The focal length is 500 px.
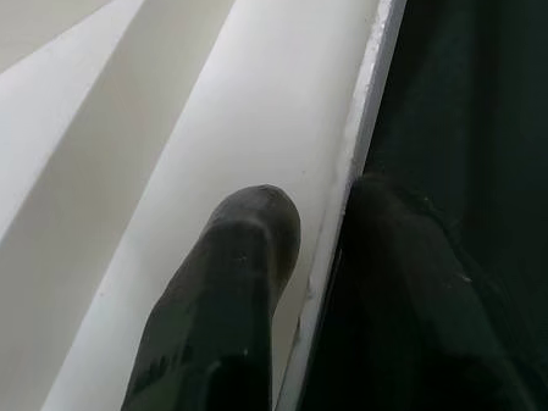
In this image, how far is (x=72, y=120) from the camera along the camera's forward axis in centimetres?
13.2

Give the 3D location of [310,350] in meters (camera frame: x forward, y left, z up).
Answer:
(0.081, -0.006, -0.023)

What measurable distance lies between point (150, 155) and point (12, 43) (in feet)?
0.410

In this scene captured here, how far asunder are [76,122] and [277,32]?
8.9cm

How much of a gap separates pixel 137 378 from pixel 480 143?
0.099 m

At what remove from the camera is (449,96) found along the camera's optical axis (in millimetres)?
131

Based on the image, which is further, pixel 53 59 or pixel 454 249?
pixel 53 59

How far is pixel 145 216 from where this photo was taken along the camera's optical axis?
158 millimetres

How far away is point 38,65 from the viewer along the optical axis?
23.4 centimetres

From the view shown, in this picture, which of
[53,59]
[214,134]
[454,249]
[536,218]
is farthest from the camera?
[53,59]

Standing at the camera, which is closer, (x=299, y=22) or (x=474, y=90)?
(x=474, y=90)

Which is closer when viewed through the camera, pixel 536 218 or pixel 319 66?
pixel 536 218

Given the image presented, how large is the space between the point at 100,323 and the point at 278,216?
0.087 metres

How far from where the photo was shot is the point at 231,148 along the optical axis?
16.4cm

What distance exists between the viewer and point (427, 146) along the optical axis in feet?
0.411

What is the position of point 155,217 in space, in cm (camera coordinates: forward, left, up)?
(15.7, 3.7, -0.4)

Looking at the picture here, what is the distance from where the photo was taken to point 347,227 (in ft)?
0.276

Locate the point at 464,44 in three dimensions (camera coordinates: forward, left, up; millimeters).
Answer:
(139, -55, 46)

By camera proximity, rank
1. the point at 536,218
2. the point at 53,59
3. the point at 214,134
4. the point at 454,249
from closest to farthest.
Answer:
the point at 454,249, the point at 536,218, the point at 214,134, the point at 53,59

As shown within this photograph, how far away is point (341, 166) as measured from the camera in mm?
91

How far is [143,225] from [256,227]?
0.090 metres

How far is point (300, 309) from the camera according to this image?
0.085 m

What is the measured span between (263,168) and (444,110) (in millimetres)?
57
